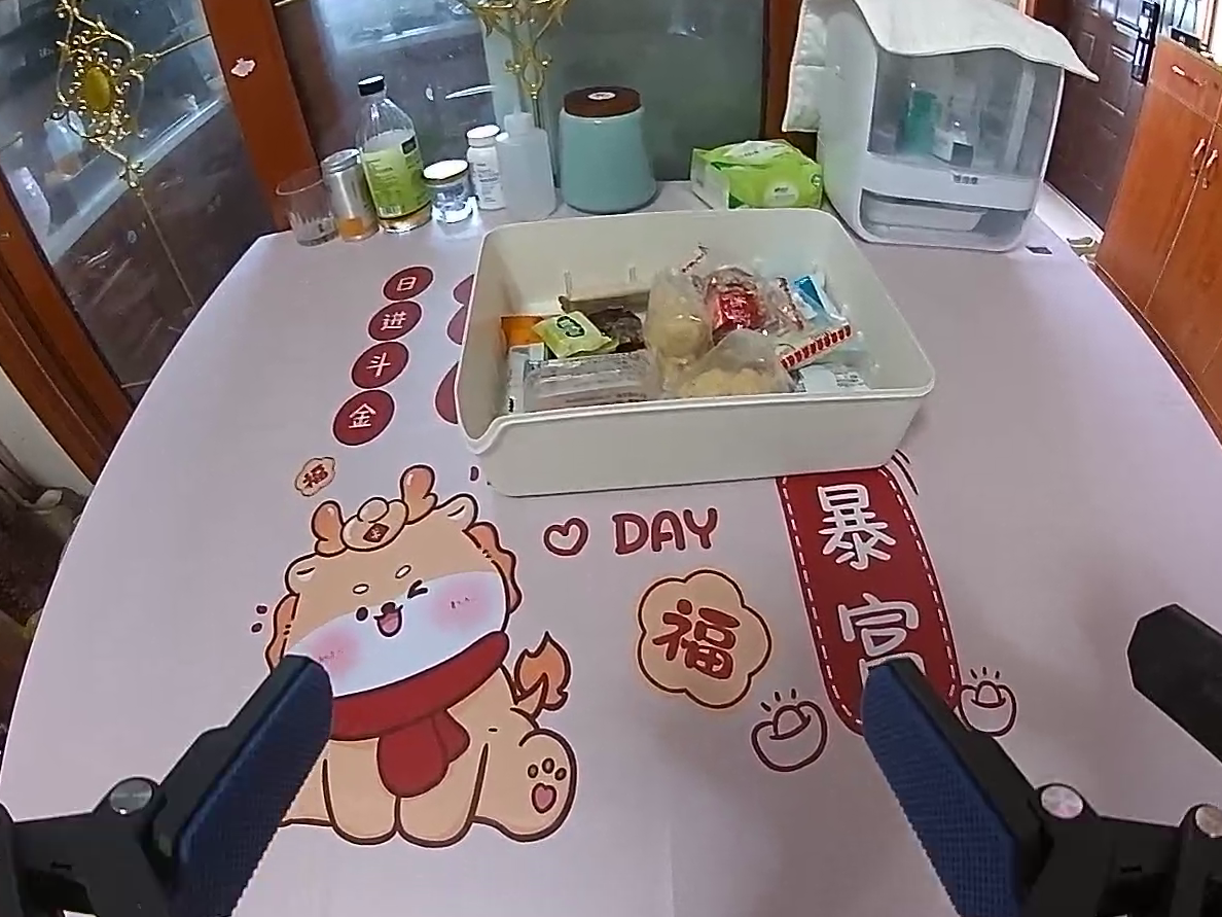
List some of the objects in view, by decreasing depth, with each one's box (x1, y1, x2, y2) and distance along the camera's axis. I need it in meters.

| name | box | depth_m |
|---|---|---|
| small glass jar | [423, 158, 475, 224] | 0.691 |
| clear bottle | [466, 125, 506, 210] | 0.673 |
| teal canister | [559, 85, 657, 213] | 0.648 |
| clear bottle | [358, 75, 432, 233] | 0.644 |
| clear bottle | [497, 112, 558, 221] | 0.643 |
| green snack packet | [691, 140, 823, 209] | 0.628 |
| white plastic bin | [457, 210, 934, 496] | 0.553 |
| green snack packet | [534, 311, 616, 359] | 0.487 |
| red snack package | [704, 267, 768, 342] | 0.448 |

